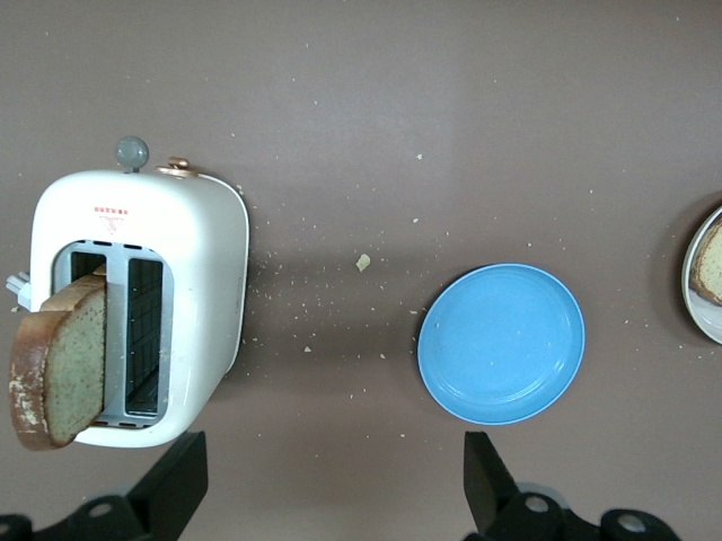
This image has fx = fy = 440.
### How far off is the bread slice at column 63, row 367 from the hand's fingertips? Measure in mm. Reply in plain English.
Something like 222 mm.

